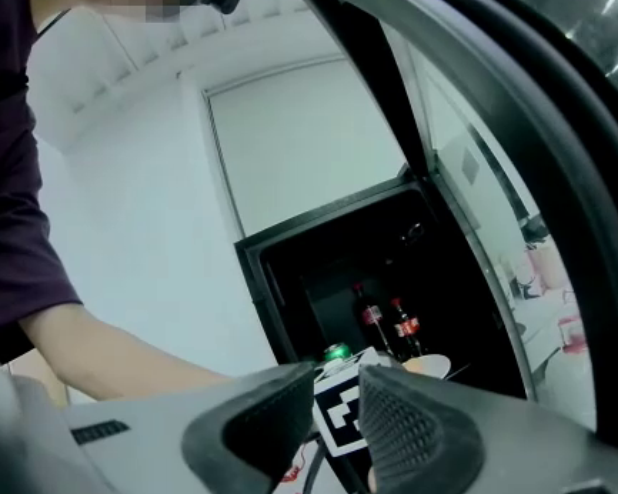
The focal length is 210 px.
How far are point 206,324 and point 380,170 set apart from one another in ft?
3.885

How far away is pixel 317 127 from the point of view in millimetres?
1286

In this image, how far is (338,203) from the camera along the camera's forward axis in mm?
383

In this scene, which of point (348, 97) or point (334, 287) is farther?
point (348, 97)

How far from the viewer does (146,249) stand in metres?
0.916

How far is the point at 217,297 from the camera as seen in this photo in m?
0.823

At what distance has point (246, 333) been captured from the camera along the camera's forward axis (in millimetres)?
769

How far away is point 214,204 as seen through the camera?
3.095 feet

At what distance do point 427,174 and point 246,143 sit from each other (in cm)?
124.1

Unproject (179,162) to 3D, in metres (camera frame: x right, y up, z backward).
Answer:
(-0.703, 0.456, -1.052)

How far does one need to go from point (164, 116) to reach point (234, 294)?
130.1 centimetres

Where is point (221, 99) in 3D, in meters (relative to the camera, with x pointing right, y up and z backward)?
(-0.674, 1.108, -1.421)

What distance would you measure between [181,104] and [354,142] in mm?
1169

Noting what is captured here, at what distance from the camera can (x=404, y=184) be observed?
37.0 cm

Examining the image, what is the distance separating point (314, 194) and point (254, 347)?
0.801m

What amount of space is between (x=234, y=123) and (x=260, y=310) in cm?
142.5

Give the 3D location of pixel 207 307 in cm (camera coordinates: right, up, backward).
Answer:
(-41.1, -23.9, -81.9)

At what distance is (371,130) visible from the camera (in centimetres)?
126.6

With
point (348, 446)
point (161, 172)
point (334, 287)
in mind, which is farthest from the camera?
point (161, 172)

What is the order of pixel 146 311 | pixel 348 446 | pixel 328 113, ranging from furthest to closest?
pixel 328 113, pixel 146 311, pixel 348 446

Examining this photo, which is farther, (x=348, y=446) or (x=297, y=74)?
(x=297, y=74)

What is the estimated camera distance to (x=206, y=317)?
809mm

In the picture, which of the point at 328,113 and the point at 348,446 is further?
the point at 328,113
